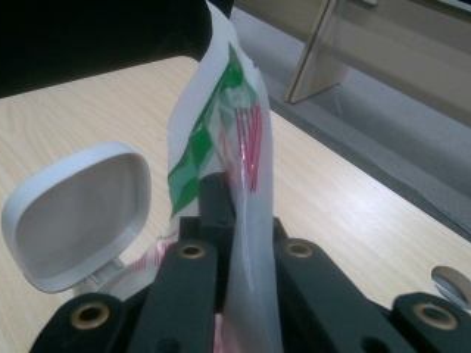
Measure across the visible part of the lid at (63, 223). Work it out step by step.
True size ≈ 7.3 cm
Opposite edges: (13, 256), (147, 170)
Size in pixels = √((147 − 13)² + (256 − 170)²) = 159 px
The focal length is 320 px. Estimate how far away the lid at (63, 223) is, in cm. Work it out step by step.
Distance = focal length × true size / size in pixels = 320 × 7.3 / 159 = 14.7 cm
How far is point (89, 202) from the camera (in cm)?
15.5
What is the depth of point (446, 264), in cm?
36.4
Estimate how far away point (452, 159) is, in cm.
178.0
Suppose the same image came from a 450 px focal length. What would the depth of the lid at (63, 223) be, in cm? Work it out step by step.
Distance = focal length × true size / size in pixels = 450 × 7.3 / 159 = 20.7 cm
